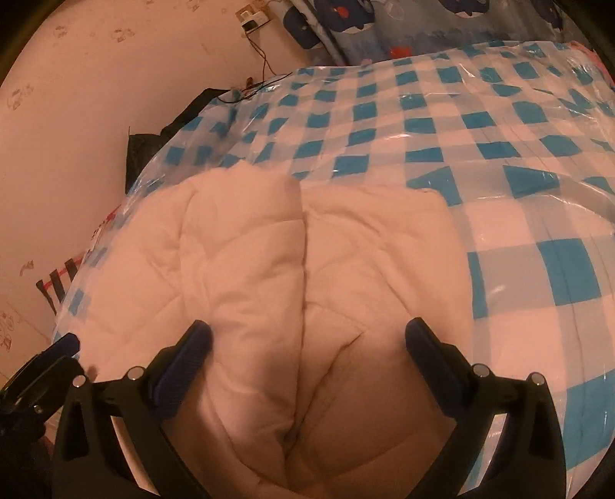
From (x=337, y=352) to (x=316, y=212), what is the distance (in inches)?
3.41

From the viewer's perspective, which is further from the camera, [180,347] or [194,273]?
[194,273]

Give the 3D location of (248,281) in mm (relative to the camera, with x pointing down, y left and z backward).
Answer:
(9, 28, -105)

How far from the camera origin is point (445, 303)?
4.02 inches

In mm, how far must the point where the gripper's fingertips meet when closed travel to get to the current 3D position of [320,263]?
35

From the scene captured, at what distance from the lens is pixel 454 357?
2.70 inches

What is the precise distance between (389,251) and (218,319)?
0.094m

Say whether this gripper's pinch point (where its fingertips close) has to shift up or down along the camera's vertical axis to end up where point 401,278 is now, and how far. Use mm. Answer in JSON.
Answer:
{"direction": "up", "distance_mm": 27}

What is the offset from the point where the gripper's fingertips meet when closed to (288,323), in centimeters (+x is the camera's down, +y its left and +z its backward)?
(-0.8, 1.1, 2.4)

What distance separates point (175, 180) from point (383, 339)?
0.530 m

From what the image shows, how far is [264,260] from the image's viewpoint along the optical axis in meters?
0.111

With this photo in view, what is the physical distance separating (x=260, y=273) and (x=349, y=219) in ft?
0.216

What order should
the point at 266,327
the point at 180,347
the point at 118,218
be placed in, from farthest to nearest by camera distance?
1. the point at 118,218
2. the point at 266,327
3. the point at 180,347

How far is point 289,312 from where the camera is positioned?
0.107 m

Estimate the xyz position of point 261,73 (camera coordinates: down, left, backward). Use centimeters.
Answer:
(-81.4, 21.0, -78.7)

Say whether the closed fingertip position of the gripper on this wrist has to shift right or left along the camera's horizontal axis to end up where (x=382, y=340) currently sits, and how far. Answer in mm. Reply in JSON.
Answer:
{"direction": "right", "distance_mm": 32}

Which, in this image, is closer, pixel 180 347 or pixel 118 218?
pixel 180 347

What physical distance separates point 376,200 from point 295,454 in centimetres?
15.2

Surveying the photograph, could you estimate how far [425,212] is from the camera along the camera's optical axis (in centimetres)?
13.3

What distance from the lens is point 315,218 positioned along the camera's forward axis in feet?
0.483

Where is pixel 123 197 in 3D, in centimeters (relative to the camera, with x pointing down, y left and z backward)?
(-18.7, 55.4, -53.4)

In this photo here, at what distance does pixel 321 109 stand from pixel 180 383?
53.5 centimetres

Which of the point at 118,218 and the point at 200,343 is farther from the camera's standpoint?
the point at 118,218

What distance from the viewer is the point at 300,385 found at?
0.331 ft

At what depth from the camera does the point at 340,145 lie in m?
0.311

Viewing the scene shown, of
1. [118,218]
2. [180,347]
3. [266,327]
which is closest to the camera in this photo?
[180,347]

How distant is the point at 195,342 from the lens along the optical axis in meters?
0.086
